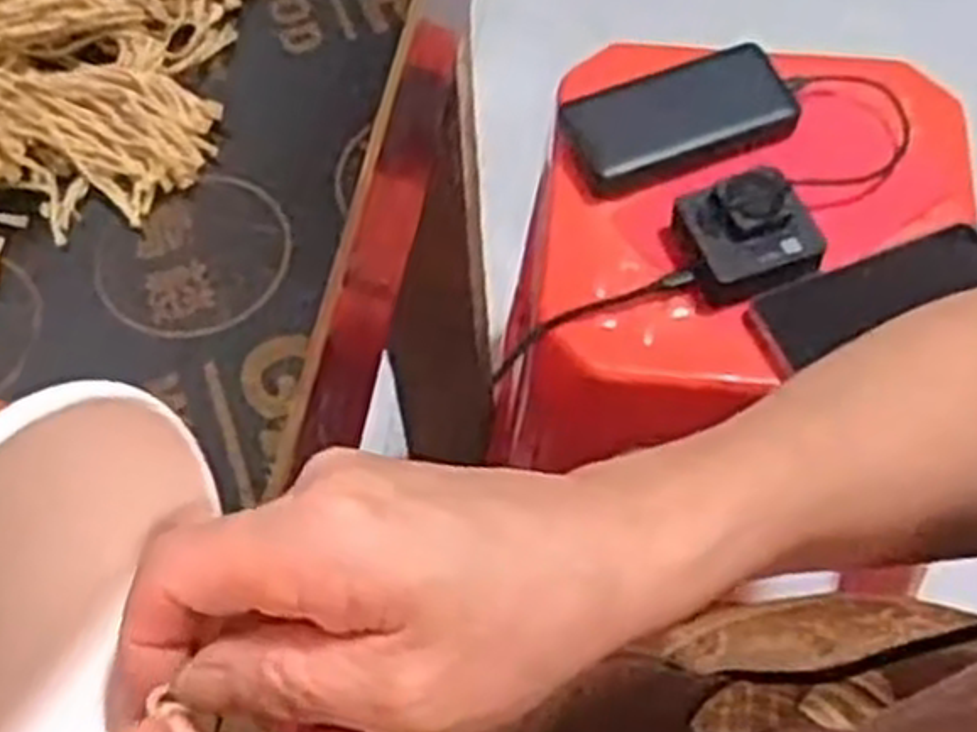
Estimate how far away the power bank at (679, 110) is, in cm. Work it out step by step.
Endpoints: (572, 155), (784, 82)
Real span: about 15.5 cm
Span in the image = sqrt((784 - 572)^2 + (155 - 82)^2) = 224 px
Focal length: about 1210 px
Depth = focal length * real span / span in the image = 1210 * 15.5 / 224 = 83.7 cm
